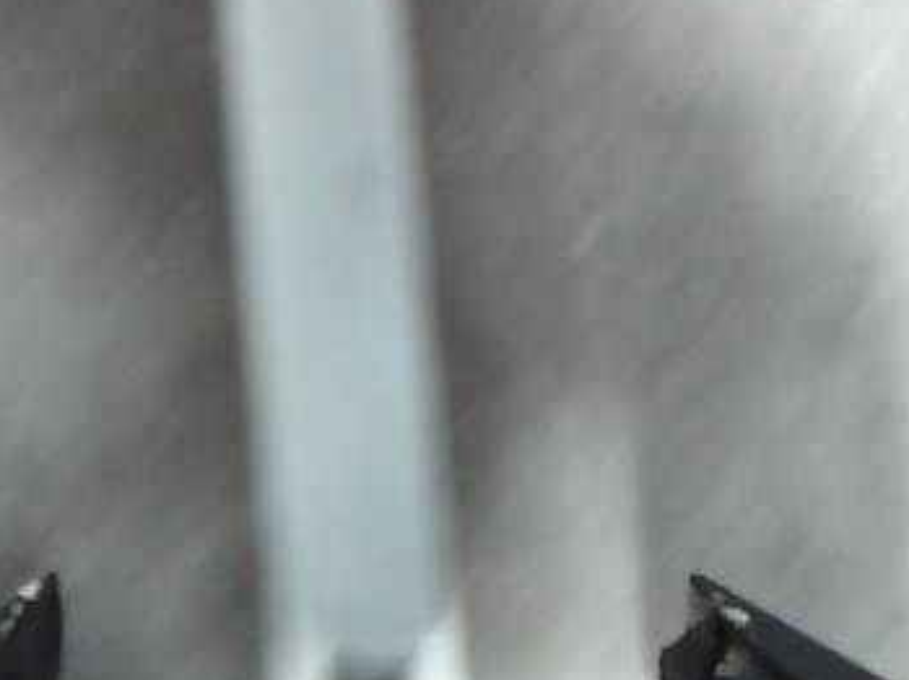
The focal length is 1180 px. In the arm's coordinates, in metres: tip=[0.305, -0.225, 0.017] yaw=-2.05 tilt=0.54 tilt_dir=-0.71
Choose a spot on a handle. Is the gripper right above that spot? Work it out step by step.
Handle: at (323, 279)
Where the gripper would land: (362, 619)
Gap right in the picture ≈ -0.005 m
Gap up in the picture ≈ 0.040 m
Picture right, in the arm's axes = (cos(yaw), sin(yaw)) = (cos(-2.05), sin(-2.05)) = (-0.461, -0.887)
Picture up, in the arm's axes = (-sin(yaw), cos(yaw)) = (0.887, -0.461)
Move = gap right · picture right + gap up · picture up = -0.005 · (-0.461, -0.887) + 0.040 · (0.887, -0.461) = (0.038, -0.014) m
Goal = tip + move = (0.305, -0.225) + (0.038, -0.014) = (0.343, -0.239) m
Distance to move = √(0.038² + (-0.014)²) = 0.040 m
Lined up (within 0.02 m)? 0.040 ≥ 0.02, so no
